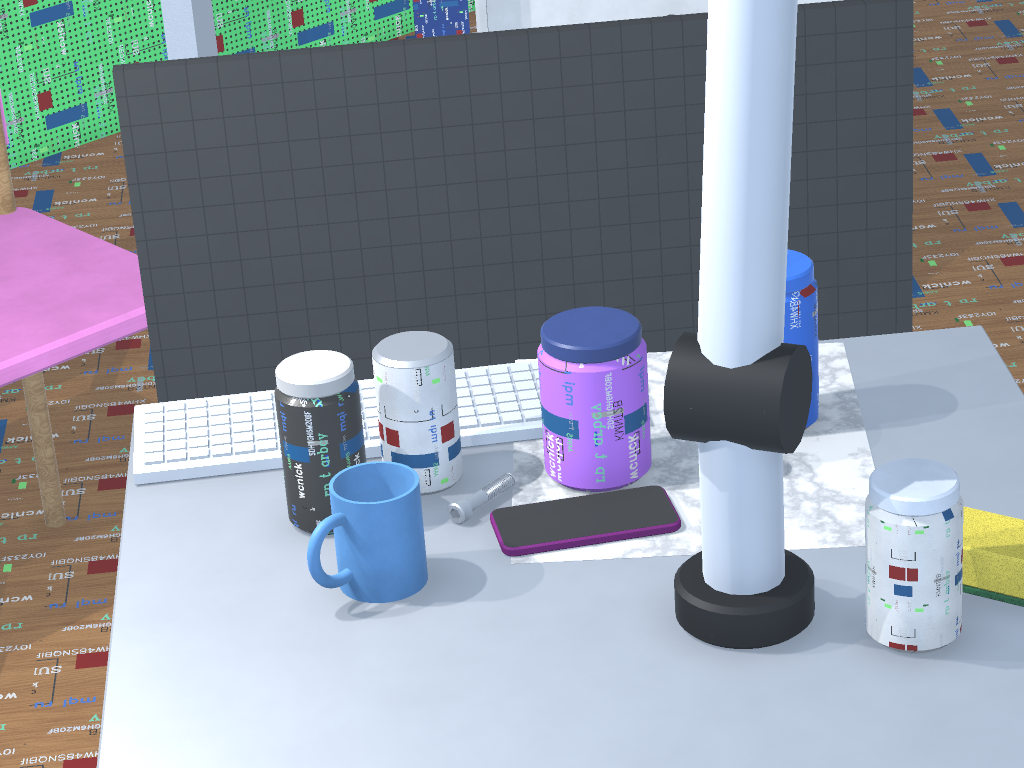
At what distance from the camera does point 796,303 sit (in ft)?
6.92

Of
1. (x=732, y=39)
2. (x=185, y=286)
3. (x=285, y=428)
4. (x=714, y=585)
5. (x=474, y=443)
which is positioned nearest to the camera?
(x=732, y=39)

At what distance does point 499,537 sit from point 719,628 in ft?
0.77

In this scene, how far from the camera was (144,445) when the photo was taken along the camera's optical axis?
86.16 inches

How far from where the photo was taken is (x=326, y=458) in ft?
6.65

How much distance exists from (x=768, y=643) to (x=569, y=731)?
173 millimetres

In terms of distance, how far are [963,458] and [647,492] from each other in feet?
0.87

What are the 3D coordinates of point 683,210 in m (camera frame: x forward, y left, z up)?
(2.617, -0.174, 0.176)

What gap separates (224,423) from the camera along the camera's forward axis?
221.7 centimetres

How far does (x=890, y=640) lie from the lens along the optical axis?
184.6 cm

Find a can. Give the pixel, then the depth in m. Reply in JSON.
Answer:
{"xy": [419, 407], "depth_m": 2.073}

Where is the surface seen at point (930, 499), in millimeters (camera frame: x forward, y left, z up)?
(1793, -291, -80)

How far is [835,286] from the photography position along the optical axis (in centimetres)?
266.8

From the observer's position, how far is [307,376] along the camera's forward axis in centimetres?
201.0

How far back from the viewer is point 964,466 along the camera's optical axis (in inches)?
82.60

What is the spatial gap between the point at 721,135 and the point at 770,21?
0.277 feet

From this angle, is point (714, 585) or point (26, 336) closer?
point (714, 585)

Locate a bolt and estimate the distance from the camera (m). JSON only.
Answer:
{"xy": [478, 499], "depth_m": 2.072}

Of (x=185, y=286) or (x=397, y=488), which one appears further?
(x=185, y=286)
